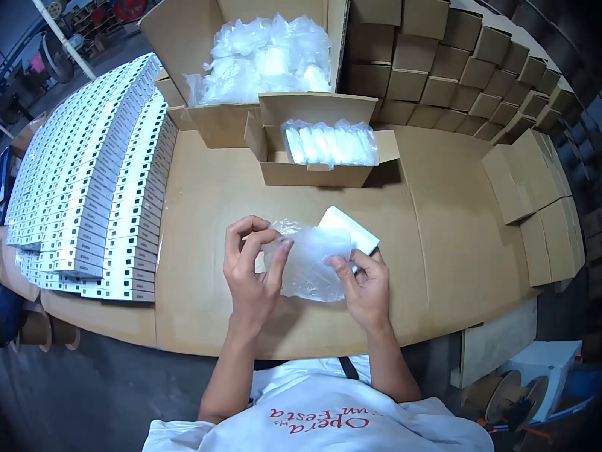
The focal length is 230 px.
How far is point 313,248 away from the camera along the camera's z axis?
30.8cm

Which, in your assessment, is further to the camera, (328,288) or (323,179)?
(323,179)

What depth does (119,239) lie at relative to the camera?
0.371 meters

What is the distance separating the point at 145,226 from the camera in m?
0.411

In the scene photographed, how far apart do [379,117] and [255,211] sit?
391mm

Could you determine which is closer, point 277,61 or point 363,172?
point 277,61

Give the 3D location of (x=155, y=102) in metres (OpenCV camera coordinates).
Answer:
(-0.389, -0.342, 0.476)

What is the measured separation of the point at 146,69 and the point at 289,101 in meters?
0.456

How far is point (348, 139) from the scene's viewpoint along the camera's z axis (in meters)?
0.428

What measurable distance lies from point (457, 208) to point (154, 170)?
2.436 ft

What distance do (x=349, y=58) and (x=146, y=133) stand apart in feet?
1.632

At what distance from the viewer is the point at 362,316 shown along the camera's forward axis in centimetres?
29.2

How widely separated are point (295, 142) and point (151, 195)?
335mm

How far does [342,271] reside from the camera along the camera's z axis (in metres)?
0.302

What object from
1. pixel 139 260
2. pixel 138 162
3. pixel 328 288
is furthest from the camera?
pixel 138 162

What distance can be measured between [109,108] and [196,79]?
0.260 m

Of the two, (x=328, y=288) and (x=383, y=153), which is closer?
(x=328, y=288)

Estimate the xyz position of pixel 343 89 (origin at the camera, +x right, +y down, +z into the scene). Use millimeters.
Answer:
(99, -295, 435)

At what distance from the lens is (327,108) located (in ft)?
1.302

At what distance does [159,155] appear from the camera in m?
0.464

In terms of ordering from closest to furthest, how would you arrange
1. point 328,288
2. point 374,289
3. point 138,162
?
point 374,289, point 328,288, point 138,162

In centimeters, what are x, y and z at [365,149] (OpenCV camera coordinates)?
(12.6, -14.6, 41.9)

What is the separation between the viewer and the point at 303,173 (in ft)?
1.609
